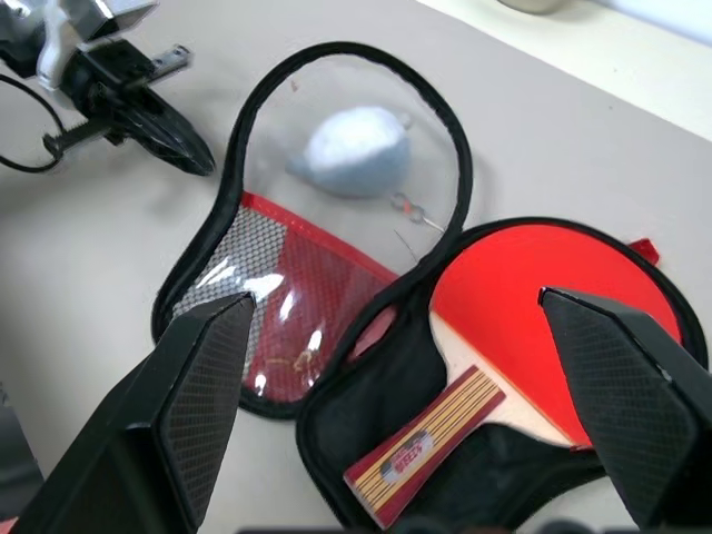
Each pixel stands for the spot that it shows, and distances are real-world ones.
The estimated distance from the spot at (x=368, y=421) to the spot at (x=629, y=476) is nineteen centimetres.
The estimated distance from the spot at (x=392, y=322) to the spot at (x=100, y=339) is twenty centimetres.
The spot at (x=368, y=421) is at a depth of twenty-five centimetres.
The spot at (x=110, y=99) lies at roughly twenty-nine centimetres from the camera.
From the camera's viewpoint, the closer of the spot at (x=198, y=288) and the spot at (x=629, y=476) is the spot at (x=629, y=476).
